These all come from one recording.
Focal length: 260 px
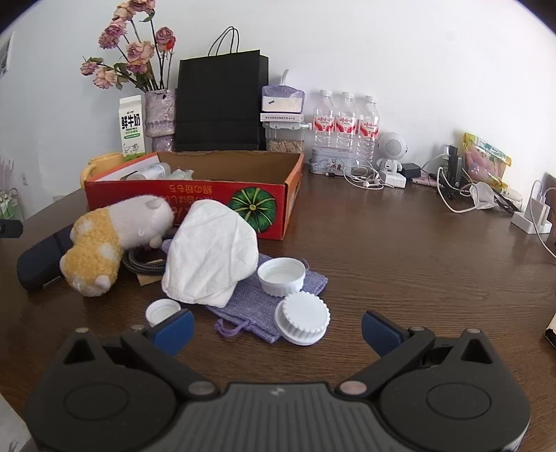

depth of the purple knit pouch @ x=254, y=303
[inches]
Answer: Somewhere near 8.3 inches.
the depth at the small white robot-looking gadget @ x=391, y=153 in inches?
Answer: The depth is 24.9 inches.
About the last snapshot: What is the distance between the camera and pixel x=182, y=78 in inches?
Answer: It's roughly 22.6 inches from the lens.
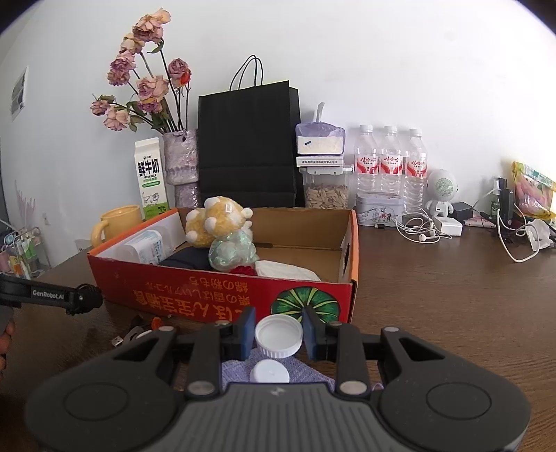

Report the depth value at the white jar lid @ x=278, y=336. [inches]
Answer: 5.1 inches.
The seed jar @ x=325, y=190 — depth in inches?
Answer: 21.9 inches, roughly.
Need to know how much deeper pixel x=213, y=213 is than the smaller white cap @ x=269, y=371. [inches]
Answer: by 5.8 inches
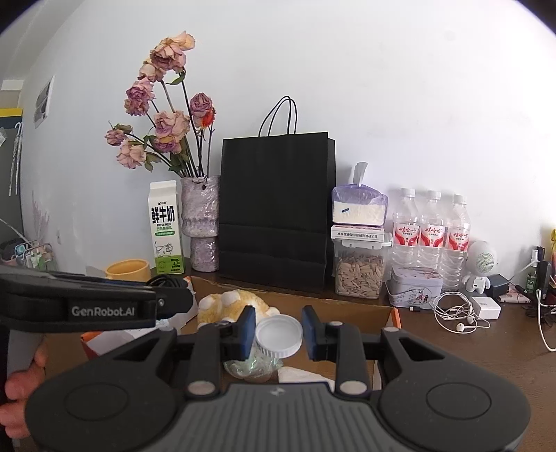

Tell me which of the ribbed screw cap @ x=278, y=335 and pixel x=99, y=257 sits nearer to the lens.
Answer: The ribbed screw cap @ x=278, y=335, I think.
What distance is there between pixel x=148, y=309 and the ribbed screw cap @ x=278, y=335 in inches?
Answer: About 2.7 inches, straight-line.
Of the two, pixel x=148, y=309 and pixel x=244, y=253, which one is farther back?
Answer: Pixel x=244, y=253 is farther.
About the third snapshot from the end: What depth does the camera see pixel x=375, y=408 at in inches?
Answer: It's 1.9 inches away.
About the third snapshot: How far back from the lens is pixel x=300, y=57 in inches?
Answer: About 20.6 inches from the camera.
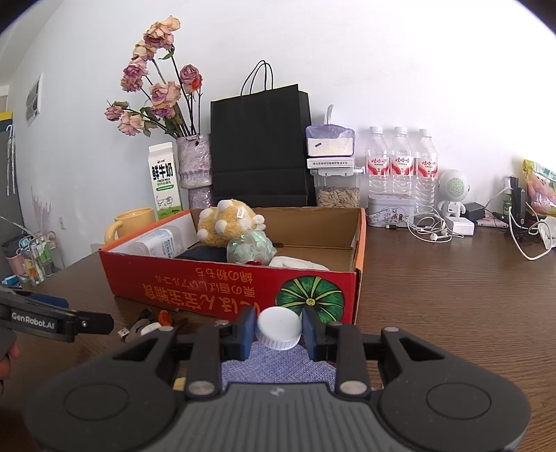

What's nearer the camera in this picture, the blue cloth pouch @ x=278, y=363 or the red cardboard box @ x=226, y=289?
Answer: The blue cloth pouch, I think.
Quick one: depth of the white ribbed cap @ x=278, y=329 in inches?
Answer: 5.2 inches, roughly.
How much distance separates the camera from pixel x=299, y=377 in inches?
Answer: Looks like 6.9 inches.
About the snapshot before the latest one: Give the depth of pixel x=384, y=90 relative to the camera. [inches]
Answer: Roughly 18.9 inches from the viewpoint.
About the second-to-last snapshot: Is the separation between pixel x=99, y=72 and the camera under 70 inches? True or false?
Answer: true
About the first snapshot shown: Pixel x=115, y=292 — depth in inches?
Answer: Looks like 8.5 inches.
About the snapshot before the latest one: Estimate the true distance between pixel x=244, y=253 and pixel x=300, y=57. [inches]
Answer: roughly 20.6 inches
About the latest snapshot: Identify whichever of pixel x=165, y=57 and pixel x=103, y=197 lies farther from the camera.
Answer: Looks like pixel x=103, y=197.
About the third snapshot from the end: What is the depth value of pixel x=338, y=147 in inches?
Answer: It's 19.8 inches away.
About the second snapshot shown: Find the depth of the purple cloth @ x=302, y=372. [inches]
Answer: Roughly 7.5 inches from the viewpoint.
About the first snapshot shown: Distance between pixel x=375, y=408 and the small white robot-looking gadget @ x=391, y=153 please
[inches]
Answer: 28.4 inches or so.
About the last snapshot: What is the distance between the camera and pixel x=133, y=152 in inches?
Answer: The camera is 33.5 inches from pixel x=133, y=152.
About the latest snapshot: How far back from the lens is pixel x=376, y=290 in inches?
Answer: Somewhere near 11.5 inches.
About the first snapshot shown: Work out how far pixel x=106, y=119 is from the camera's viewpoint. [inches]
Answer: Looks like 30.1 inches.
